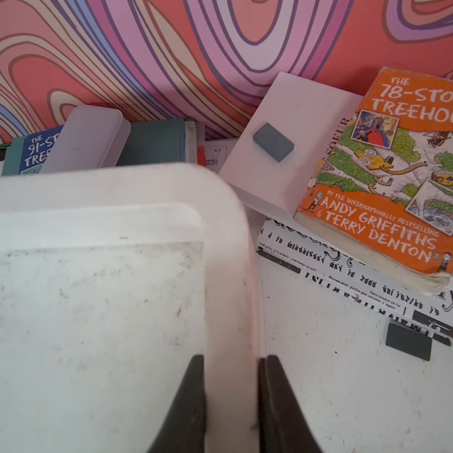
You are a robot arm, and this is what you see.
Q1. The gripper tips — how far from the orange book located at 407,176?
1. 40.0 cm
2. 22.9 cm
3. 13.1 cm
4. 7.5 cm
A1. 2

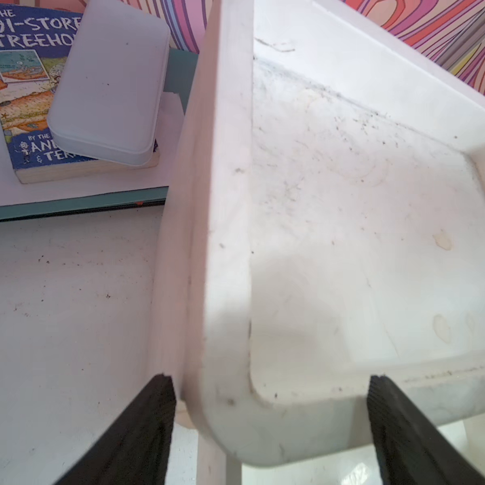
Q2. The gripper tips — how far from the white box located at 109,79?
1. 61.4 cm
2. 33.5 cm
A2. 2

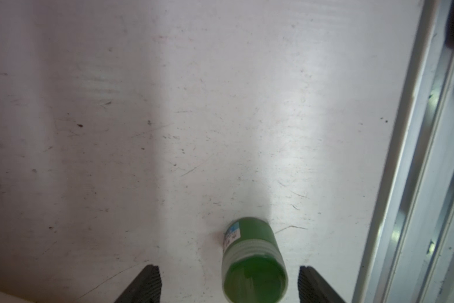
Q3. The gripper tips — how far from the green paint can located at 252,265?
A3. 1.2 cm

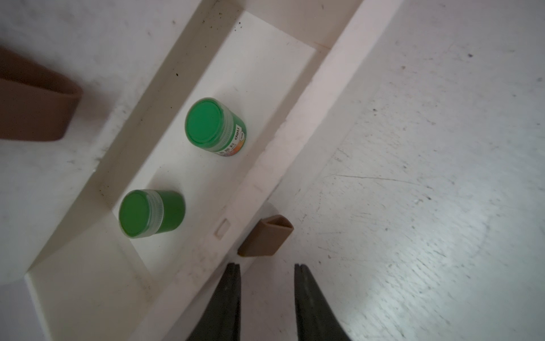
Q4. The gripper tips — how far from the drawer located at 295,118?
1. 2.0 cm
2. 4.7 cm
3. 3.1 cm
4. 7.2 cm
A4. 4

